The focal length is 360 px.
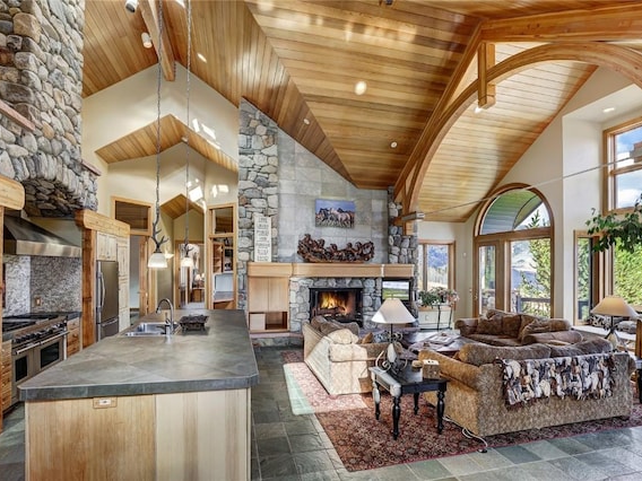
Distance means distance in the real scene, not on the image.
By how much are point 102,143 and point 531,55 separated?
782 centimetres

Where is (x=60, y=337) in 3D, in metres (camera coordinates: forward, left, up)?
(5.05, 3.69, -1.37)

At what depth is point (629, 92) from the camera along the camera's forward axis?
22.0 feet

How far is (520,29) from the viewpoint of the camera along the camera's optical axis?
4.75 m

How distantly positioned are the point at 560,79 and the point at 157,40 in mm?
7576

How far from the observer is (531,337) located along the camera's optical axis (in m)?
5.39

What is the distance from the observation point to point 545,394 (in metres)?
3.78

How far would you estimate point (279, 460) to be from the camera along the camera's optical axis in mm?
3244

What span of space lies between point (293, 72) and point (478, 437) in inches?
218

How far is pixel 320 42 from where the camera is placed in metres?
5.33

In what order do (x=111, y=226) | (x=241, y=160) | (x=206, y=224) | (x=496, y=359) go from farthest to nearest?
(x=206, y=224) > (x=241, y=160) > (x=111, y=226) > (x=496, y=359)

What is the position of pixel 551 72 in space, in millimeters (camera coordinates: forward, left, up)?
(7026, -4433, 3237)

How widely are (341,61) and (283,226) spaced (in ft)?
12.2

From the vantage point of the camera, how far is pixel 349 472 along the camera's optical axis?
10.1ft

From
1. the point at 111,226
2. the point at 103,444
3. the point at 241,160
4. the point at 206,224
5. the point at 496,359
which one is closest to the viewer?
the point at 103,444

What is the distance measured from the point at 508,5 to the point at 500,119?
11.7ft

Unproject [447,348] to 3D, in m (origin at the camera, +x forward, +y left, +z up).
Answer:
(5.95, -2.06, -1.77)

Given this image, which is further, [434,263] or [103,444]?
[434,263]

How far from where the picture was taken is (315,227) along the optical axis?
27.5ft

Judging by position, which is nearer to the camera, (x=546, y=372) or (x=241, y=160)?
(x=546, y=372)

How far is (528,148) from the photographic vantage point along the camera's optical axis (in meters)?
8.63

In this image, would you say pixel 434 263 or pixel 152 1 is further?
pixel 434 263

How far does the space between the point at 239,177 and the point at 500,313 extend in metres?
6.25
